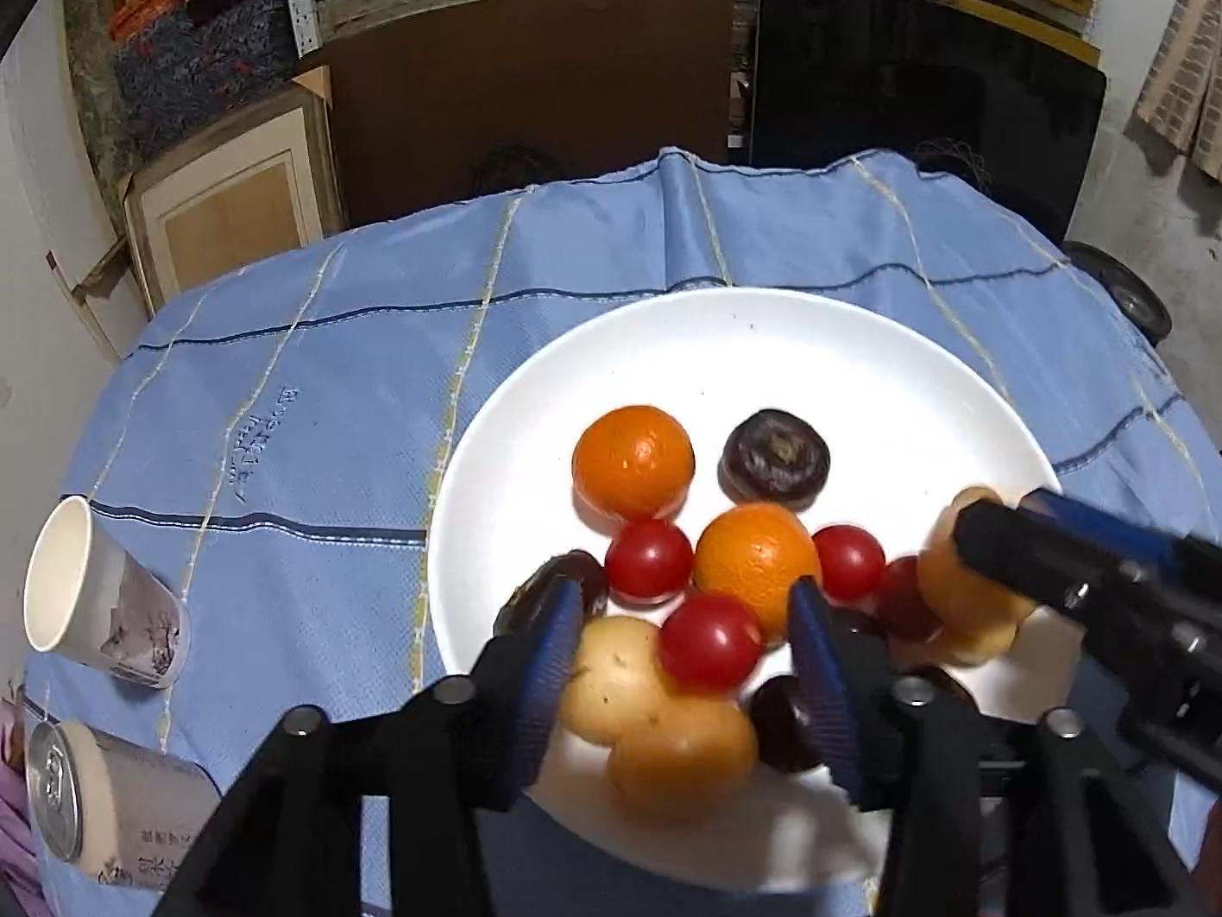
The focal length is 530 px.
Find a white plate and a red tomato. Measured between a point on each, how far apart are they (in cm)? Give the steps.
White plate: pixel (777, 323), depth ~ 26.3 cm
Red tomato: pixel (712, 642), depth ~ 13.5 cm
Gap in the image plane ~ 12.5 cm
Depth gap = 26.3 - 13.5 = 12.8 cm
Straight-line distance = sqrt(gap in the image plane**2 + depth gap**2) = sqrt(12.5**2 + 12.8**2) = 17.9 cm
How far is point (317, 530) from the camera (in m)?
0.21
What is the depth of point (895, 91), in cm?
85.7
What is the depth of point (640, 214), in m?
0.36
